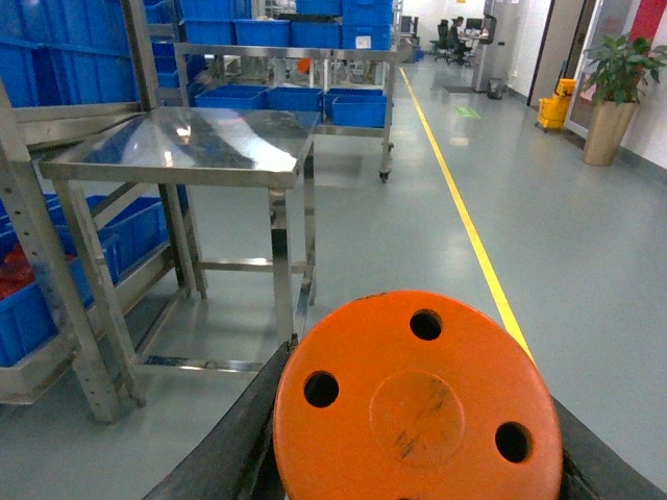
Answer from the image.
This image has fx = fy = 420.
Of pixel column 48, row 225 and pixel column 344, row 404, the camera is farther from pixel column 48, row 225.
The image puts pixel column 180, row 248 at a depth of 164 cm.
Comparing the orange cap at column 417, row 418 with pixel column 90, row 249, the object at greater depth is pixel column 90, row 249.
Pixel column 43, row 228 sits 90 cm from the camera.
